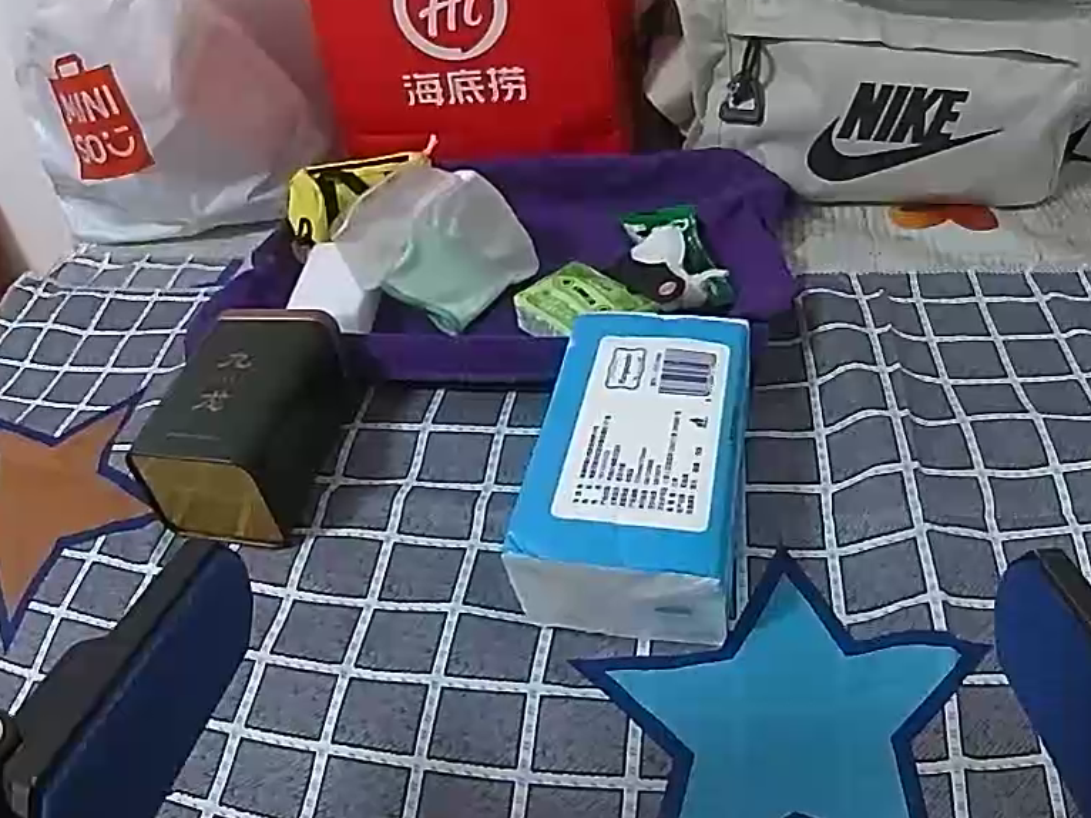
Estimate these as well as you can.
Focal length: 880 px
Q1. Quick check: how far is the blue tissue pack located at (625, 515) from the white Miniso bag located at (167, 123)? (in centimeters) Just the number.
A1. 45.4

Q2. Tell me the distance from the viewpoint to the purple cloth bag located at (571, 200). (in centimeters) Just the number.
A2. 64.4

Q3. I'm about to grab the blue tissue pack located at (625, 515). How wide is it? (in centimeters) Just the number.
A3. 9.1

Q4. Which is farther away in this picture, the white Miniso bag located at (167, 123) or the blue tissue pack located at (625, 515)?
A4. white Miniso bag

